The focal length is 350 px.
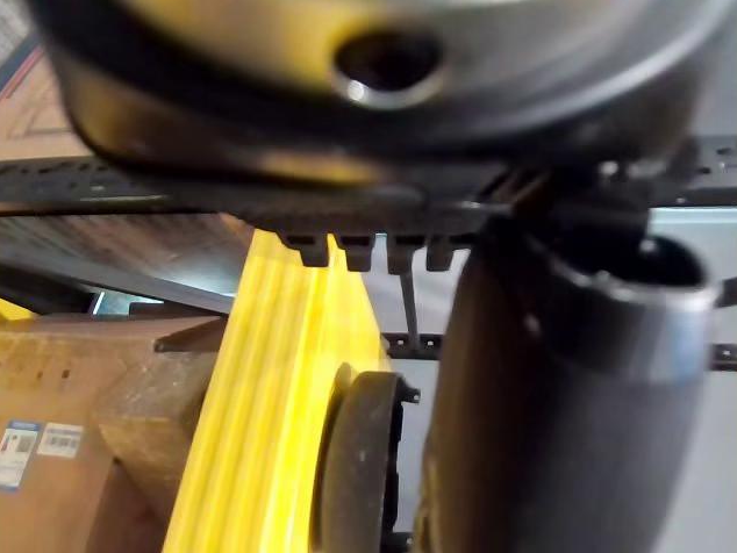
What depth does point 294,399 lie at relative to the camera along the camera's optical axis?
18.2 centimetres

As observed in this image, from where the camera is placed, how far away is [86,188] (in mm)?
290

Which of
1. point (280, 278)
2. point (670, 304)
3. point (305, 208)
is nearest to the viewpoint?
point (670, 304)

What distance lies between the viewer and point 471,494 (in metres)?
0.06

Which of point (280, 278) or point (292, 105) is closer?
point (292, 105)

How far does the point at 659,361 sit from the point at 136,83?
77mm

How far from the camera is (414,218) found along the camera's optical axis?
0.229 ft

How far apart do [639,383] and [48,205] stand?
15.70 inches

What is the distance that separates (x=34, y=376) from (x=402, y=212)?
506 mm

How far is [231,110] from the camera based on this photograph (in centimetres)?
4.9

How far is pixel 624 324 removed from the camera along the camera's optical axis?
0.04m

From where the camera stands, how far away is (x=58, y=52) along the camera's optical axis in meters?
0.05

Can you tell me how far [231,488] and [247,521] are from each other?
16 millimetres

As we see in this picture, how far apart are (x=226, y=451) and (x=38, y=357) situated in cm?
37.2

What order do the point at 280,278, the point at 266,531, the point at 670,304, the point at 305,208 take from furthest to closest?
the point at 280,278 → the point at 266,531 → the point at 305,208 → the point at 670,304

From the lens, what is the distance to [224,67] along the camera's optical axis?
0.158 feet

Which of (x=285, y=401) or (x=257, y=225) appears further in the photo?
(x=285, y=401)

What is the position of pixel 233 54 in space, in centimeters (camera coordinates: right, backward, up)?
(-1.8, -4.8, 2.9)

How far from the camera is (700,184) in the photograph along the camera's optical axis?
22.6 cm

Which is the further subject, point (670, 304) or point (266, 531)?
point (266, 531)

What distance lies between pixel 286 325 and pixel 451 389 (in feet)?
0.49

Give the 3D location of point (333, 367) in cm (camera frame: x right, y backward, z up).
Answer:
(-2.4, -23.0, -6.2)

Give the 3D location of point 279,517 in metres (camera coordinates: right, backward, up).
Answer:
(-0.043, -0.163, -0.116)
